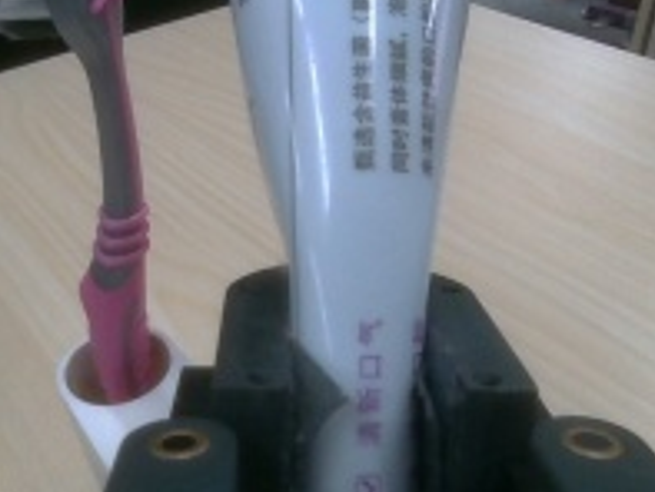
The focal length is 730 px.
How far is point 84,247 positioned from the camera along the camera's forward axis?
1.066 feet

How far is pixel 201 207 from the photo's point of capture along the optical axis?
347mm

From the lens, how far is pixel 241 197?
354mm

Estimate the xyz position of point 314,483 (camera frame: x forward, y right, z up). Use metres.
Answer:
(0.081, -0.002, -0.027)

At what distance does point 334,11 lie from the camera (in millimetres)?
78

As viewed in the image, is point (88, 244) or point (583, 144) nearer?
point (88, 244)

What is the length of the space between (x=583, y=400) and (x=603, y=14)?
222.8 centimetres

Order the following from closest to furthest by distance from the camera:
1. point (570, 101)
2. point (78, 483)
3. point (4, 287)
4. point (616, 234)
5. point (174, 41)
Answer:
point (78, 483)
point (4, 287)
point (616, 234)
point (570, 101)
point (174, 41)

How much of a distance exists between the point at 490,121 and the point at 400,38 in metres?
0.345

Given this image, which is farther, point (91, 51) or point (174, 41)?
point (174, 41)

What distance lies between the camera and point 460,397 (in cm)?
7.5

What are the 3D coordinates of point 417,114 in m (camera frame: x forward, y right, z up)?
(0.081, 0.010, 0.014)

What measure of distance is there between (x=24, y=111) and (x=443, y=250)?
0.280m

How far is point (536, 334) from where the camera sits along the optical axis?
0.276 metres

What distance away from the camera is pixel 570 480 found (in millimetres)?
65

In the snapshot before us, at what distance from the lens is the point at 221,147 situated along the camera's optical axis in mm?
394

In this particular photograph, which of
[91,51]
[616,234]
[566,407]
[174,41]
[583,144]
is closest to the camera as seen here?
[91,51]

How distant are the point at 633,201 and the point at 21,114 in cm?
34.7

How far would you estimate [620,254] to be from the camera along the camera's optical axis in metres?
0.314

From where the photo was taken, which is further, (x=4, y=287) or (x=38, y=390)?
(x=4, y=287)

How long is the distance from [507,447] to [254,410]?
0.086 ft

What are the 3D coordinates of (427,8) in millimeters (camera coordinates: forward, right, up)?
(80, 11, 26)

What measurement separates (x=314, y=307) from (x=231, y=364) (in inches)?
0.46
